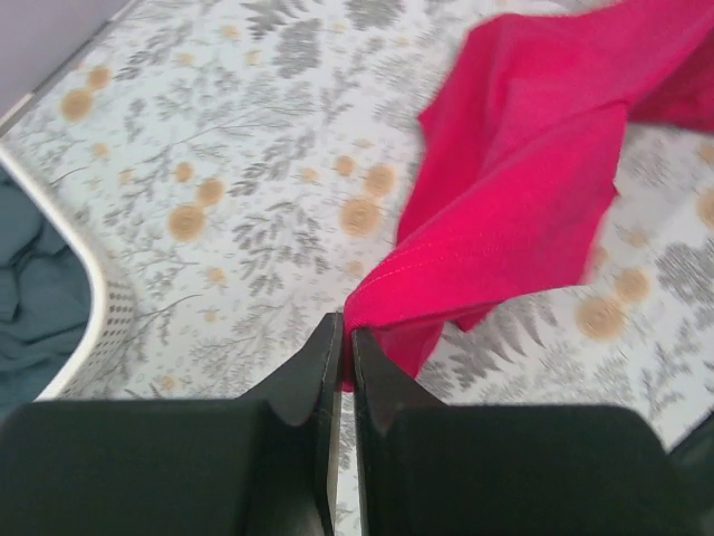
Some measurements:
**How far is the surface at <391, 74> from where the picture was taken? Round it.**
It's roughly 45 centimetres from the lens.

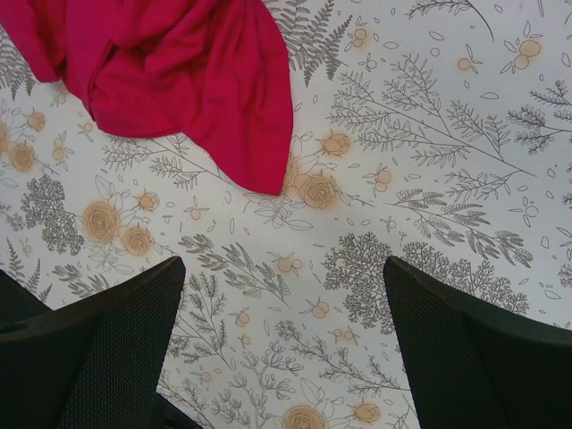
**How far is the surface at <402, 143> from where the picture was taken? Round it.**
It's roughly 26 centimetres from the lens.

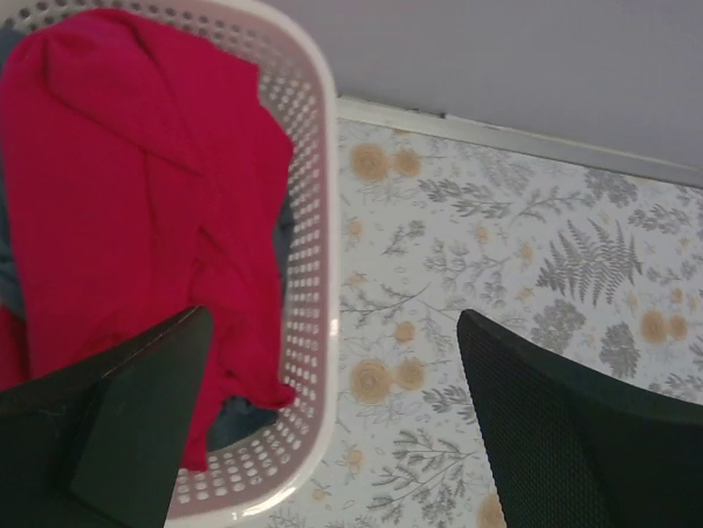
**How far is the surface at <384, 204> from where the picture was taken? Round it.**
It's roughly 44 centimetres from the lens.

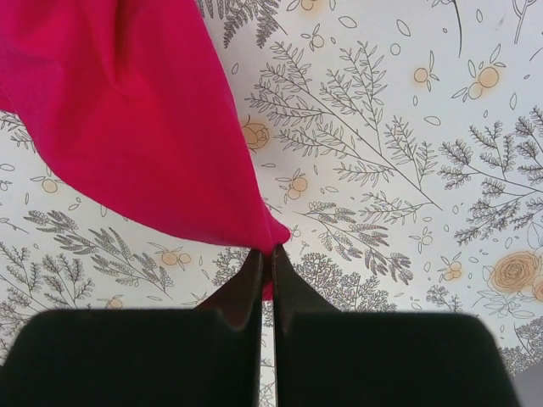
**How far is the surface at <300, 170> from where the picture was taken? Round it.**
It's roughly 22 centimetres from the lens.

